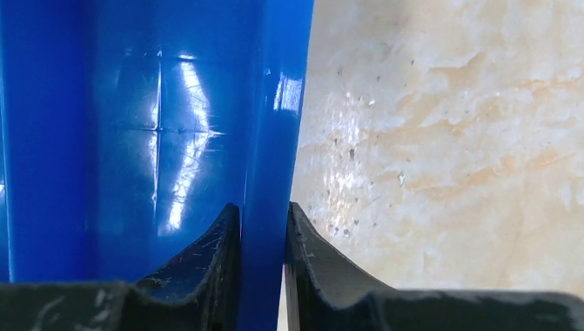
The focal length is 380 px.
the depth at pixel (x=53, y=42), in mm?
Approximately 152 mm.

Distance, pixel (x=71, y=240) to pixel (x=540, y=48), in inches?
It comes to 9.9 in.

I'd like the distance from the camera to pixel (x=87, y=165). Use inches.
Roughly 7.1 in from the viewpoint.

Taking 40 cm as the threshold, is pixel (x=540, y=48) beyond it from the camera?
no

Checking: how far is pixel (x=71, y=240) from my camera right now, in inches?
I'd estimate 7.1 in.

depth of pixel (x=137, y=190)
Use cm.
18.4 cm or so.

